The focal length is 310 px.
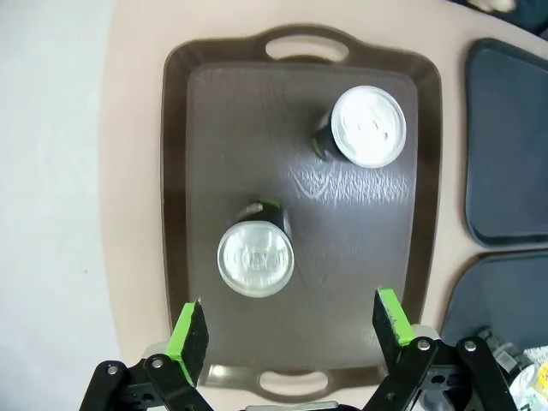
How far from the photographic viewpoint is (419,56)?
0.884 ft

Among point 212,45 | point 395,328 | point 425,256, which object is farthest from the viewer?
point 425,256

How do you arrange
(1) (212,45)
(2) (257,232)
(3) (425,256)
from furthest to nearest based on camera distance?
(3) (425,256) > (1) (212,45) > (2) (257,232)

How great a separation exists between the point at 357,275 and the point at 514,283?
0.829ft

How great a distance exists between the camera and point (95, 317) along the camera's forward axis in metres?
0.350

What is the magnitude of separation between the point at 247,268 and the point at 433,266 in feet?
0.810

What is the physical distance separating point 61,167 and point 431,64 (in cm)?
43.9

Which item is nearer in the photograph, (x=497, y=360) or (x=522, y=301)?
(x=497, y=360)

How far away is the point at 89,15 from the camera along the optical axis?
10.63 inches

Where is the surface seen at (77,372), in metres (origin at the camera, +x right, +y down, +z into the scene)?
(-0.319, 0.238, 0.374)

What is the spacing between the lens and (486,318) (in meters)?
0.360

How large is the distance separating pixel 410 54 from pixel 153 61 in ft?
0.899

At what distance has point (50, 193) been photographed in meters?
0.314

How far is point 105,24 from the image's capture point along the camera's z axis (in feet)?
0.902

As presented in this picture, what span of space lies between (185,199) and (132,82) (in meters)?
0.146

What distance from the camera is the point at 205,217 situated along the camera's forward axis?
32.3cm

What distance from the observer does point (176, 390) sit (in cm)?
7.9

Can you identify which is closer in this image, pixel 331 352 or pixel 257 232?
pixel 257 232

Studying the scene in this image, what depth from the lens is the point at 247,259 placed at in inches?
8.25

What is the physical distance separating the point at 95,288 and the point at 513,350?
545 millimetres

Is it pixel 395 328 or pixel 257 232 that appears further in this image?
pixel 257 232

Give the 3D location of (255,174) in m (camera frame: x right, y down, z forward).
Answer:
(-0.025, -0.048, 0.314)

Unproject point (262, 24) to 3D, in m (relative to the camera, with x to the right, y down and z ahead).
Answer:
(-0.018, -0.208, 0.282)
